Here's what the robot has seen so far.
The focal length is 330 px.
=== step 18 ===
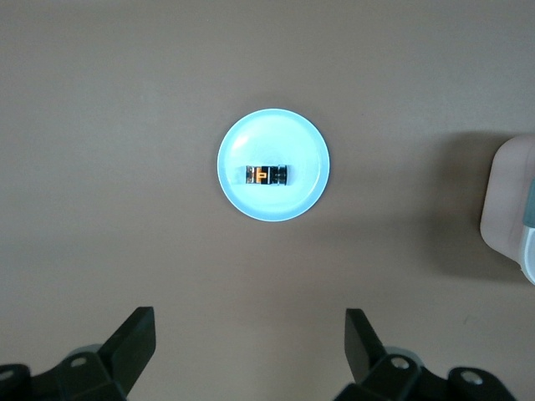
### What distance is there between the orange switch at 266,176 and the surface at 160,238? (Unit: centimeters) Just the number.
22.5

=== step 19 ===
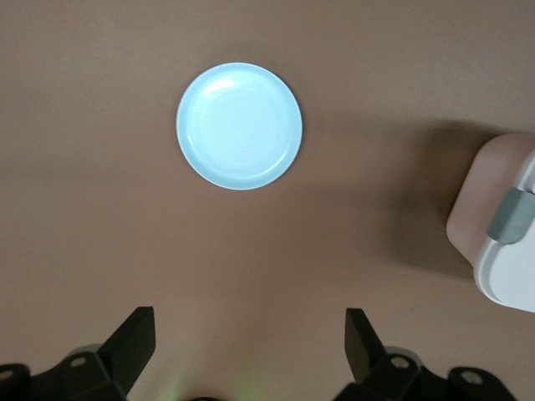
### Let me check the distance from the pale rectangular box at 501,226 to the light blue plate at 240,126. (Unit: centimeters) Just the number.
37.0

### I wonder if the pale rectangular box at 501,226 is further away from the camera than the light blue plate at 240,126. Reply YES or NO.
NO

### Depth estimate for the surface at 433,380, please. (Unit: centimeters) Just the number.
10.4

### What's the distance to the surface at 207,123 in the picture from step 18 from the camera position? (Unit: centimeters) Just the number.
54.6

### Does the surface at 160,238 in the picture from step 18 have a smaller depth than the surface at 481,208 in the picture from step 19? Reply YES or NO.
NO

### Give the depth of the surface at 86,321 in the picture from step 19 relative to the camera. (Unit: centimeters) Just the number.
61.6

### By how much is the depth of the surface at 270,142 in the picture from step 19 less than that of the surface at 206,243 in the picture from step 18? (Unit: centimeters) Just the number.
7.7

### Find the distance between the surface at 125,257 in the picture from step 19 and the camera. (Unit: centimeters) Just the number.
57.1

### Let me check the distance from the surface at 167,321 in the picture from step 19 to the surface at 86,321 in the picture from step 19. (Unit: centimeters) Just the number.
15.7

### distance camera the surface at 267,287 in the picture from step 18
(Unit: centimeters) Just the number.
58.8

